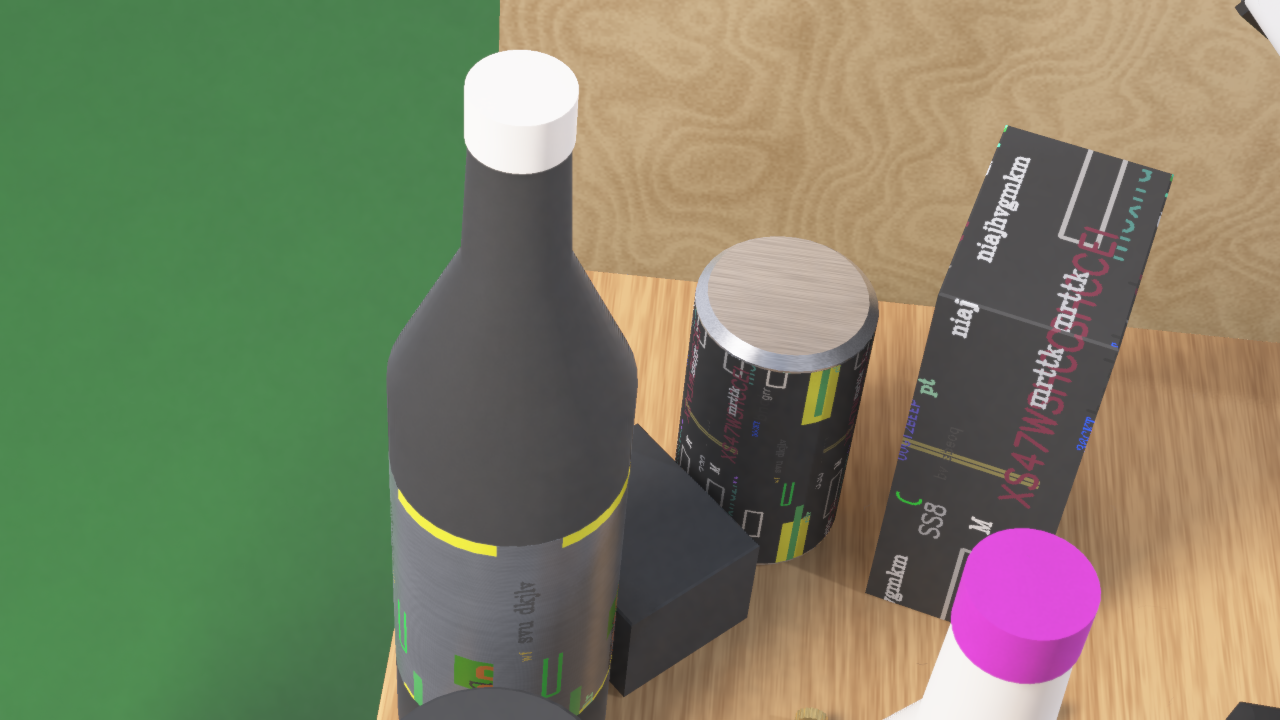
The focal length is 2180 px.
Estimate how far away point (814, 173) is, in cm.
117.4
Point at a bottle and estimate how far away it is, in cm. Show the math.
Location: (511, 423)
Endpoints: (386, 385), (637, 385)
Apparent size = 637 − 386 = 251 px
Actual size ≈ 7.5 cm
Depth = focal length × actual size ÷ apparent size = 2180 × 7.5 ÷ 251 = 65.1 cm
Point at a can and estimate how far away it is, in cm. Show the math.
Location: (776, 387)
Endpoints: (739, 524), (801, 239)
Apparent size = √((801 − 739)² + (524 − 239)²) = 292 px
Actual size ≈ 11.2 cm
Depth = focal length × actual size ÷ apparent size = 2180 × 11.2 ÷ 292 = 83.6 cm
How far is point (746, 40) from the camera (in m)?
1.109
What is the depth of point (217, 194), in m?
1.938
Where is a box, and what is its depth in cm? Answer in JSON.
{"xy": [1015, 359], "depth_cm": 72.2}
